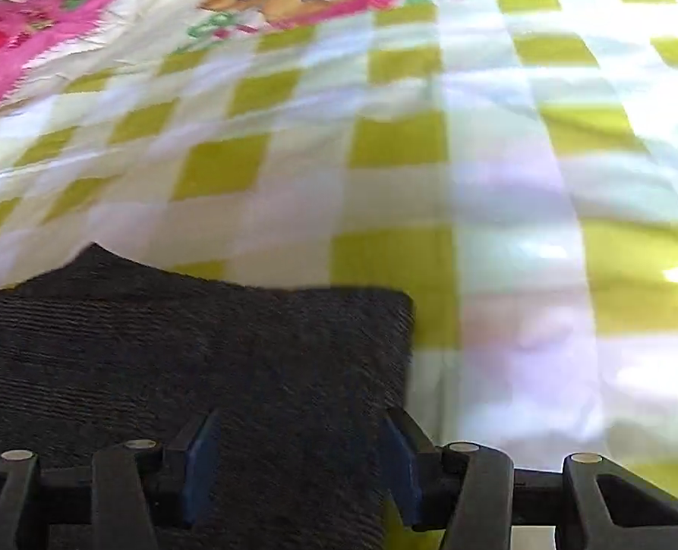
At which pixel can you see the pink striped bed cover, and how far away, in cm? not in frame
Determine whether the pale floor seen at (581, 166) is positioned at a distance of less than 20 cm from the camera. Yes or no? not visible
At which pixel can you see the yellow-green checked cover, and how far away, in cm? (560, 155), 27.0 cm
